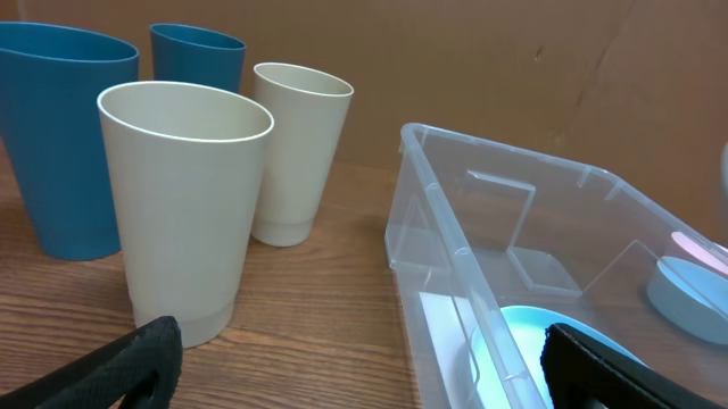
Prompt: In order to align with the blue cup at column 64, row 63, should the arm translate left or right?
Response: Left

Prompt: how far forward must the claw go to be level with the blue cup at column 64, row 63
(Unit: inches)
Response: 6.5 inches

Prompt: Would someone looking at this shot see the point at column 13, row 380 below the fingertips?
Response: Yes

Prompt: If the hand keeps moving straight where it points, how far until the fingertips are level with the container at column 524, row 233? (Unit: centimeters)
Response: 34.5 centimeters

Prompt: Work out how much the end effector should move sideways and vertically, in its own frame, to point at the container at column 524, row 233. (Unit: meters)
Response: 0.207 meters right, 0.172 meters down

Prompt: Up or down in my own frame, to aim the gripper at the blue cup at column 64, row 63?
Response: Up

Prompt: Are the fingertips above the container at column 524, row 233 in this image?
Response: No

